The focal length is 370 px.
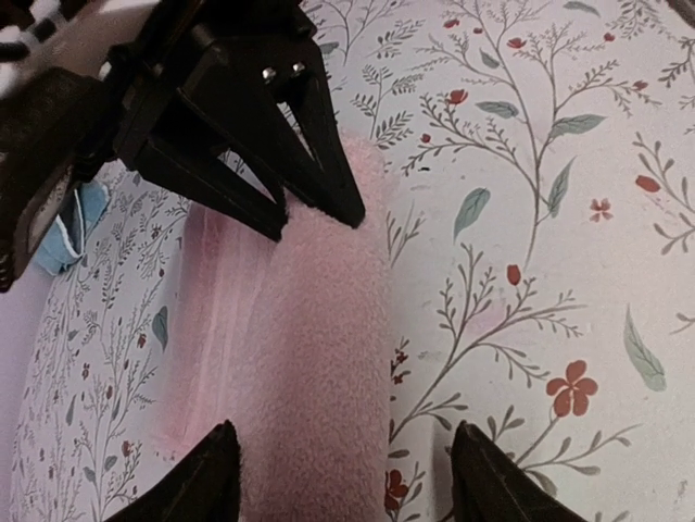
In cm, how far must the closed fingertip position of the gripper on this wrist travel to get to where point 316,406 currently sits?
1.3

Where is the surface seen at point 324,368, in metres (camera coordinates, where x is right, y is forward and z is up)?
(-0.006, 0.105, -0.033)

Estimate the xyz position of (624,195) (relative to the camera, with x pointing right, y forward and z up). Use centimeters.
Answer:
(11.1, 11.7, 2.4)

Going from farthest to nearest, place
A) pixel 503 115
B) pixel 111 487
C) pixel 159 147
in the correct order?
pixel 111 487 > pixel 503 115 > pixel 159 147

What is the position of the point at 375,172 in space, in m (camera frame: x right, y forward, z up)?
(0.015, 0.176, 0.040)

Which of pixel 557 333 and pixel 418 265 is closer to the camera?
pixel 557 333

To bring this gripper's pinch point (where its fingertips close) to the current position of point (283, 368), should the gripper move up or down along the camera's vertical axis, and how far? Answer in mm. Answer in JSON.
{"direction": "up", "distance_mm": 18}

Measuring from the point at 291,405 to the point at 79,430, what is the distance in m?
0.272

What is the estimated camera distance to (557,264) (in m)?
0.122

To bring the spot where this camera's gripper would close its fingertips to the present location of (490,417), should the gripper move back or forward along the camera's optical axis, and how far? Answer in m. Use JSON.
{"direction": "forward", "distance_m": 0.019}

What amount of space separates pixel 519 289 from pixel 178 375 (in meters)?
0.178

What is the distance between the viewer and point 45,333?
1.189ft

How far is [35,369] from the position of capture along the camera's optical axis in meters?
0.345

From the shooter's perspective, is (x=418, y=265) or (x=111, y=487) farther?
(x=111, y=487)

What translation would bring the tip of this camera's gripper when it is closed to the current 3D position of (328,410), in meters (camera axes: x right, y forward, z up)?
(-0.005, 0.003, 0.009)

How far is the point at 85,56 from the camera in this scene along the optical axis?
8.0 centimetres

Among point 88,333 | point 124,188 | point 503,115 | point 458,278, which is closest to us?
point 458,278

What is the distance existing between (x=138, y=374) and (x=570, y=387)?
24.9 cm

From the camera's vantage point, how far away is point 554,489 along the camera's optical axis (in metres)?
0.090

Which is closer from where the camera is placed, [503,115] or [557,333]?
[557,333]

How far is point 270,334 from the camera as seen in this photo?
0.115 m

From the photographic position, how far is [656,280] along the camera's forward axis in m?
0.099

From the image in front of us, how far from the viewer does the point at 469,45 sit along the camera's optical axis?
0.639 ft

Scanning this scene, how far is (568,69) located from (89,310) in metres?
0.424

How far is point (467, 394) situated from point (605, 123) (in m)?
0.132

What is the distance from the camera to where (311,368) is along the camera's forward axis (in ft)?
0.344

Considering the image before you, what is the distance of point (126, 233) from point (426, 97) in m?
0.296
